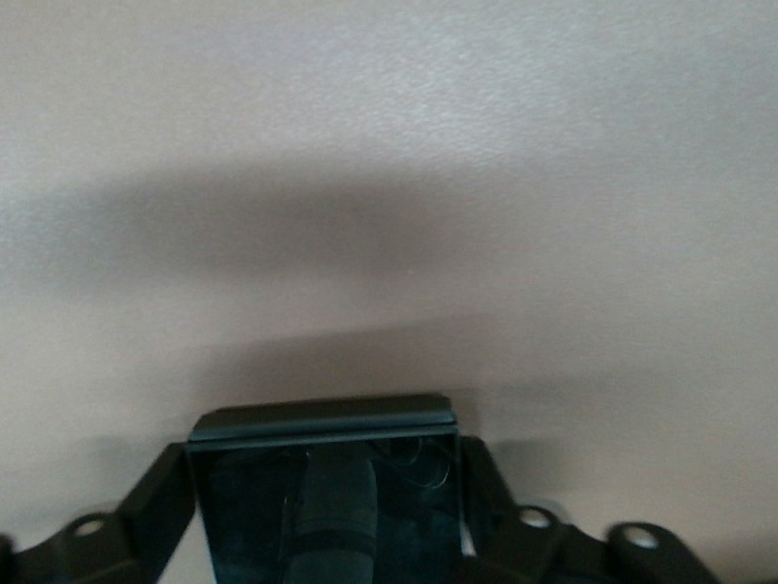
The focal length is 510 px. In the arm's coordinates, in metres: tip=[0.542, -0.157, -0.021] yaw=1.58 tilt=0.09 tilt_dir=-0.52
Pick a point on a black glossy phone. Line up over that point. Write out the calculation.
Black glossy phone: pixel (318, 425)
Going straight down, the gripper lands at: (327, 455)
Offset right in the image ~ 0.001 m
Offset up in the image ~ 0.026 m
Image right, in the arm's axes = (cos(yaw), sin(yaw)) = (cos(1.58), sin(1.58)) = (-0.009, 1.000)
Image up, in the arm's axes = (-sin(yaw), cos(yaw)) = (-1.000, -0.009)
Move = offset right * image right + offset up * image up = 0.001 * (-0.009, 1.000) + 0.026 * (-1.000, -0.009) = (-0.026, 0.001) m
Target = tip + move = (0.542, -0.157) + (-0.026, 0.001) = (0.516, -0.156) m
Length of the move = sqrt((-0.026)**2 + 0.001**2) = 0.026 m
Lined up to begin with (within 0.02 m)? 0.026 >= 0.02, so no
